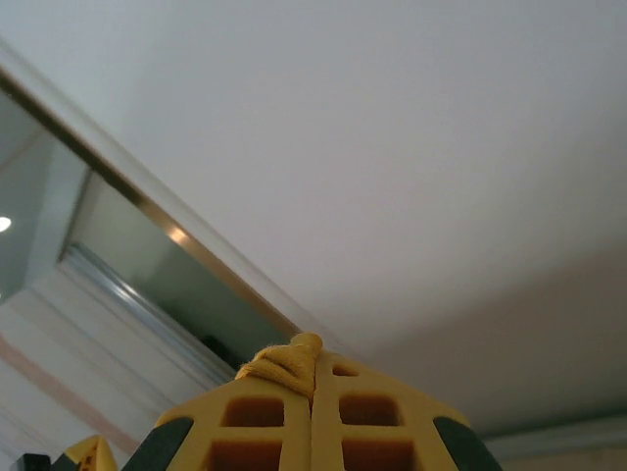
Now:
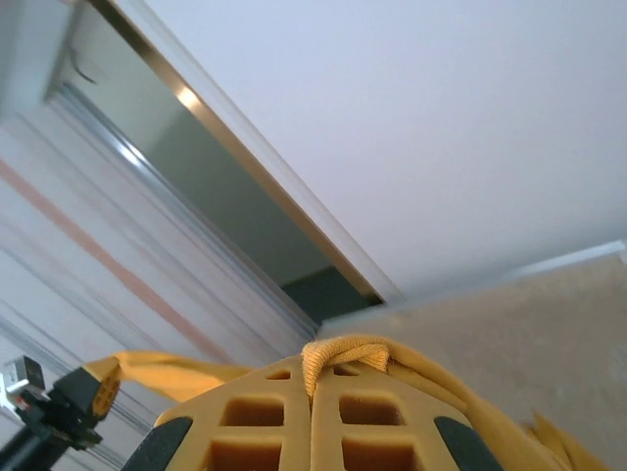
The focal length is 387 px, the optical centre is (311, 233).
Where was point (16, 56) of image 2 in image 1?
[50, 175]
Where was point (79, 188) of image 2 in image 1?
[86, 355]
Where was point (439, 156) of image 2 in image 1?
[469, 304]
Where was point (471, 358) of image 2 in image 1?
out of view
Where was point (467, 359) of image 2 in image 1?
out of view
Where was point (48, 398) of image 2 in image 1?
out of view
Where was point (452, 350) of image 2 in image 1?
out of view
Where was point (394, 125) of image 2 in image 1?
[414, 274]
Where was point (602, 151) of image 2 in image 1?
out of view
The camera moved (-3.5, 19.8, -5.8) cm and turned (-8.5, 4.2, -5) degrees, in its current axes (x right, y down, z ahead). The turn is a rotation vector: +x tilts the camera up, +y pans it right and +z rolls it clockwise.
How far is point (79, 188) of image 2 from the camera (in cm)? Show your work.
Same point in image 1: (86, 355)
Lens distortion: small
Without the rotation = (86, 355) rotated by (8.5, -4.2, 5) degrees = (47, 277)
Disparity in y = 277 - 188 = 89 px
Pixels from centre = 277 - 233 = 44 px
Depth = (focal length * move down - pixels from centre * move ahead) / disparity = (387 * 19.8 - 44 * (-5.8)) / 89 = (7662.6 - (-255.2)) / 89 = 7917.8 / 89 = 89.0 cm
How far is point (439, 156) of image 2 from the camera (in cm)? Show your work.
Same point in image 1: (469, 304)
Lens distortion: small
Without the rotation = (469, 304) rotated by (8.5, -4.2, 5) degrees = (430, 256)
Disparity in y = 256 - 156 = 100 px
Pixels from centre = 256 - 233 = 23 px
Depth = (focal length * move down - pixels from centre * move ahead) / disparity = (387 * 19.8 - 23 * (-5.8)) / 100 = (7662.6 - (-133.4)) / 100 = 7796 / 100 = 78.0 cm
